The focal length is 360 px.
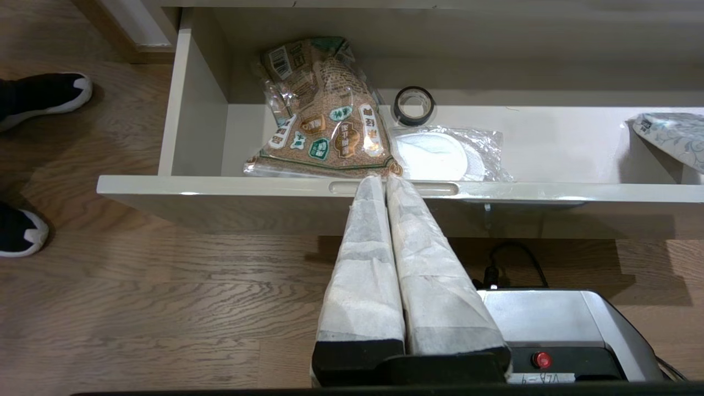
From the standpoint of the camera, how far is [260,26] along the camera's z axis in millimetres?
543

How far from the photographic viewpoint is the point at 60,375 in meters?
0.848

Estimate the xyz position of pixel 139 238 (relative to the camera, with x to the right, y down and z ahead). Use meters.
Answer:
(-0.559, 0.091, 0.932)

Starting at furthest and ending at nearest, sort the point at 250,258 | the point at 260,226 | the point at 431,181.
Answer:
the point at 250,258 → the point at 260,226 → the point at 431,181

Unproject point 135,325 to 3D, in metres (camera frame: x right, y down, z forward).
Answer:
(-0.538, 0.301, 0.878)

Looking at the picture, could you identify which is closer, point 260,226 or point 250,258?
point 260,226

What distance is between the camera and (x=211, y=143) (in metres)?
0.525

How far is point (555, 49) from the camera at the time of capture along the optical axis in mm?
575

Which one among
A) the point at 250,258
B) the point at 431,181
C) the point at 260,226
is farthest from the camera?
the point at 250,258

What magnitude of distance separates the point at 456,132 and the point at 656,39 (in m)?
0.322

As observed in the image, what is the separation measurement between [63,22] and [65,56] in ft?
0.423

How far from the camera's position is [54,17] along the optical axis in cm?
111.5

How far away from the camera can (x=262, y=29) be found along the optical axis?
0.551 metres

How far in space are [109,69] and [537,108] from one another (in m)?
1.170

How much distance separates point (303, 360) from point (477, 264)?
0.497m

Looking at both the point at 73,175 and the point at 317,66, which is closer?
the point at 317,66

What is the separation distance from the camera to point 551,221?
43.0 cm

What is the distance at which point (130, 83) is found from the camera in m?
1.054

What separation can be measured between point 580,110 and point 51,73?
1328mm

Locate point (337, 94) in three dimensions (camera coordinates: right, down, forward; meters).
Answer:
(-0.021, -0.156, 0.512)

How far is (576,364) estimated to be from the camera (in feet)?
2.103

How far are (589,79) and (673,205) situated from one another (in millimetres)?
347
